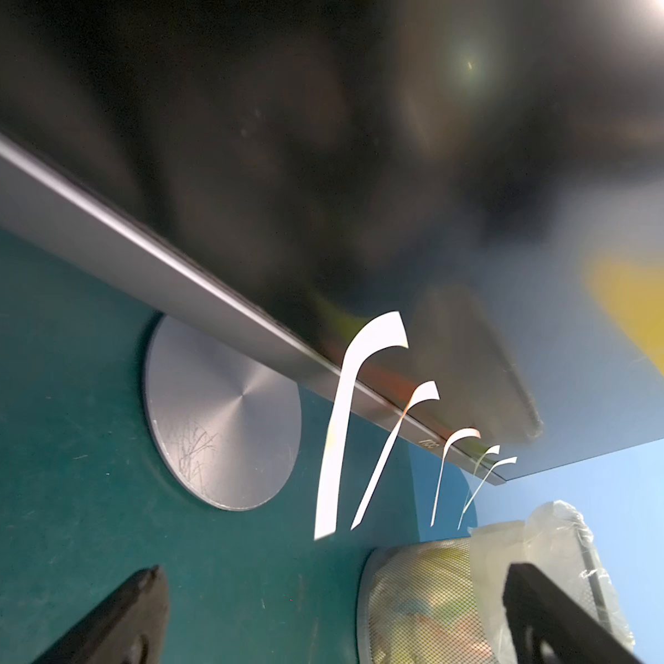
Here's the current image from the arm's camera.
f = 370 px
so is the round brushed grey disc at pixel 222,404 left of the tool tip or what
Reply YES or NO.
YES
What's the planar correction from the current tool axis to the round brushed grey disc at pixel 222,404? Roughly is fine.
In the end effector's frame, pointing the fingers straight at the round brushed grey disc at pixel 222,404 calls for a shift of 10 cm to the left and 10 cm down.
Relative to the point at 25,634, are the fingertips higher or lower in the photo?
In the photo, the fingertips appear higher than the point at 25,634.
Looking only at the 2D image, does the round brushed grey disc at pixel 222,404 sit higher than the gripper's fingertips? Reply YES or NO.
YES.
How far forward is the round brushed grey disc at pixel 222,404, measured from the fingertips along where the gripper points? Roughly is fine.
Projected onto the approach axis, the distance from the fingertips to the round brushed grey disc at pixel 222,404 comes to 21 cm.
